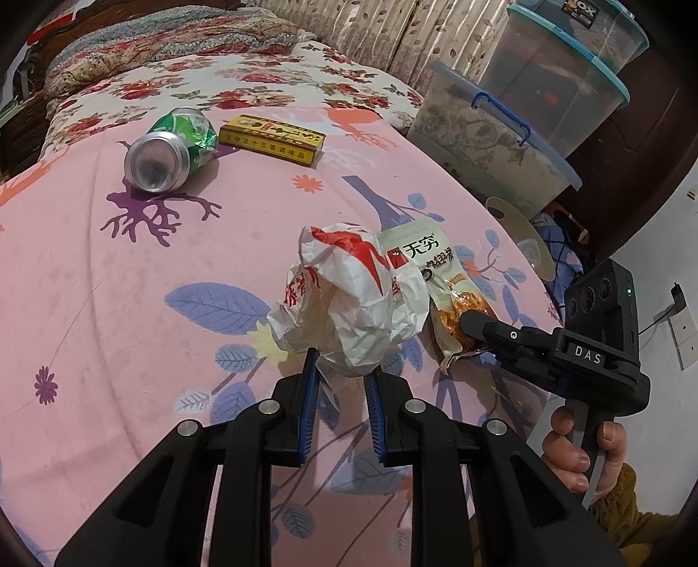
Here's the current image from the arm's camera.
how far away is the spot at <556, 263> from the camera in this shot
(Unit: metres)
0.694 metres.

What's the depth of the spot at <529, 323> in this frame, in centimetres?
28.3 centimetres.

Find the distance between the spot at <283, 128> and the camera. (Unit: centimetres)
28.8 centimetres.

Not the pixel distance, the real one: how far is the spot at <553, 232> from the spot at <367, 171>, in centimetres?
77.1 centimetres.

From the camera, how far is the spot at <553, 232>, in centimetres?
68.0 centimetres.

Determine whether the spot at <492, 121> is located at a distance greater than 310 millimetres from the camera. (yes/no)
Yes.

